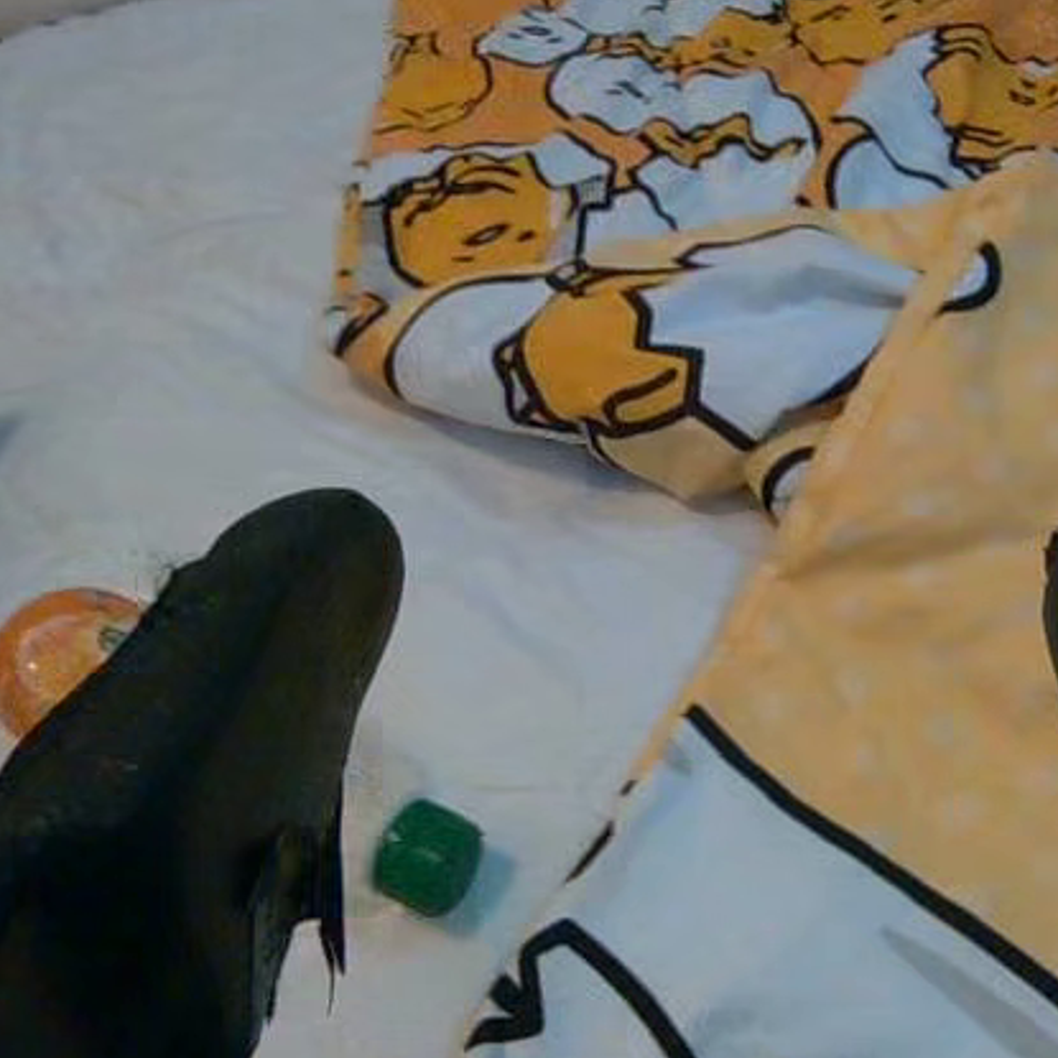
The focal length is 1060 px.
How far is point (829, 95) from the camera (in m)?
0.643
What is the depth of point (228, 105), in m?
0.810
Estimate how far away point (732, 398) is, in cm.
38.5
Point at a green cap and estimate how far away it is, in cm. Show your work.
Position in the image: (429, 855)
Edges: (381, 836), (472, 882)
Size in pixels = √((472 − 381)² + (882 − 836)²) = 102 px
Actual size ≈ 2.9 cm
Distance from the camera = focal length × actual size / size in pixels = 1060 × 2.9 / 102 = 30.1 cm
